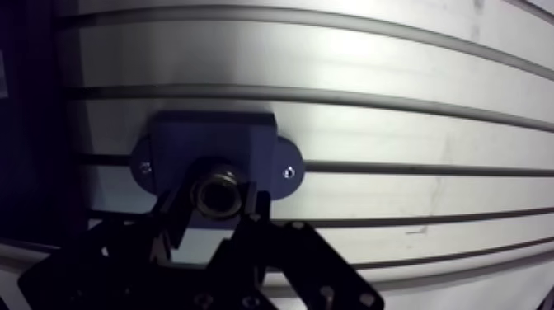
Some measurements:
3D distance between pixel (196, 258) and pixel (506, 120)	11.5 in
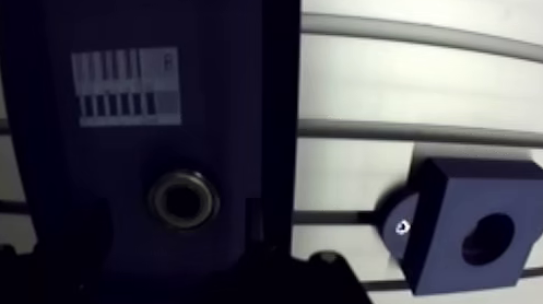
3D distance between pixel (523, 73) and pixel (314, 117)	4.7 in
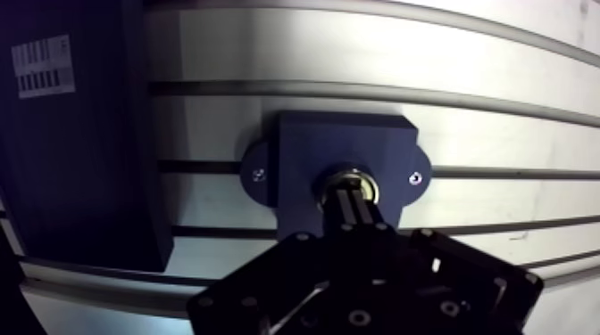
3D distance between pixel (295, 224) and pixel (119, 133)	4.7 in
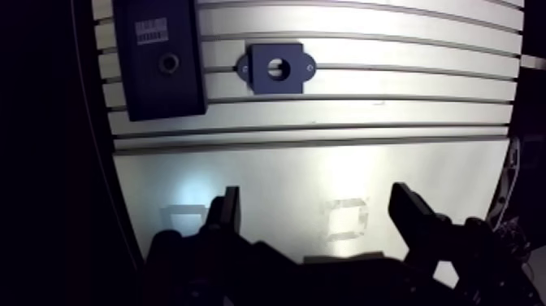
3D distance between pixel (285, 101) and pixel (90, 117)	12.6 in
